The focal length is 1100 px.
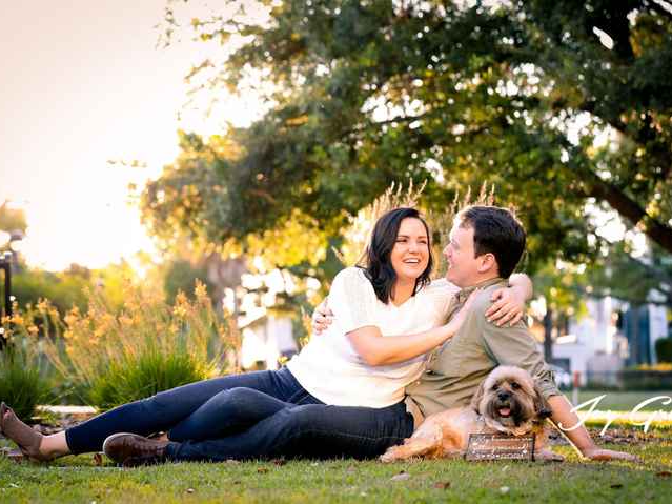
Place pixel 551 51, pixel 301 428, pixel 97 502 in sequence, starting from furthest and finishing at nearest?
pixel 551 51, pixel 301 428, pixel 97 502

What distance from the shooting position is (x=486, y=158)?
15365mm

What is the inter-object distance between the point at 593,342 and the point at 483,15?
54.1m

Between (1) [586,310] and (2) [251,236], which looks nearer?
(2) [251,236]

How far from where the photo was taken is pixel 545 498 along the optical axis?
15.6ft

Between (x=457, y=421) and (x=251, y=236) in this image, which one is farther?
(x=251, y=236)

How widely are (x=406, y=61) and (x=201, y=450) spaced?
32.9 ft

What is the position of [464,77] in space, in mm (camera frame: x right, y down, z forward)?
(1822, -2480, 15587)

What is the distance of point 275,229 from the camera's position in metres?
18.4

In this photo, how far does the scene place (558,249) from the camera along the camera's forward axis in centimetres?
1886

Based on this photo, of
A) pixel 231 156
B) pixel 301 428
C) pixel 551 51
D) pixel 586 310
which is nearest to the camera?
pixel 301 428

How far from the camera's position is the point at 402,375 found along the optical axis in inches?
251

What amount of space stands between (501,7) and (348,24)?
222 centimetres

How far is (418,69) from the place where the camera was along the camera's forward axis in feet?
51.1

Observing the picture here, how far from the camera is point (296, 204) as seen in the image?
1787 cm

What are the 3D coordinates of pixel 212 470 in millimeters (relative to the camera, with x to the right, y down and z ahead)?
(-659, 1171, 5892)

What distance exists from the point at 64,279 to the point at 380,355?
50830 millimetres

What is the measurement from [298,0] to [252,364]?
551cm

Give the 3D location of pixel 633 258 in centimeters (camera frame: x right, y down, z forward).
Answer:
(1042, 22, 3834)

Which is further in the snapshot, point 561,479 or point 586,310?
point 586,310

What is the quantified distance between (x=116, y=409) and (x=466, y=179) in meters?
10.3

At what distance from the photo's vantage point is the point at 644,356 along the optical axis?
6144 centimetres

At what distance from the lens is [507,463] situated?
19.2 feet
